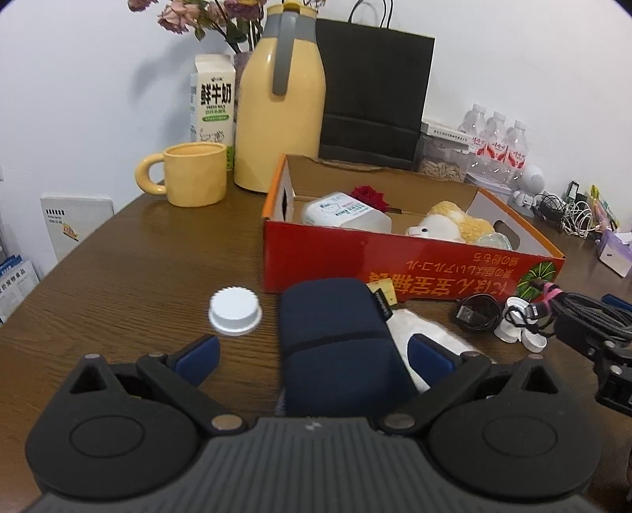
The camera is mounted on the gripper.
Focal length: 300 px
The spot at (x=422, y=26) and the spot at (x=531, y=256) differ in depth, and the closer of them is the spot at (x=531, y=256).
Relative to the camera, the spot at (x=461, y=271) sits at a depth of 0.24 meters.
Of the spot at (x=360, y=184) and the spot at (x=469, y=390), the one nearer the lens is the spot at (x=469, y=390).
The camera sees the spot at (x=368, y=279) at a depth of 0.25 meters.
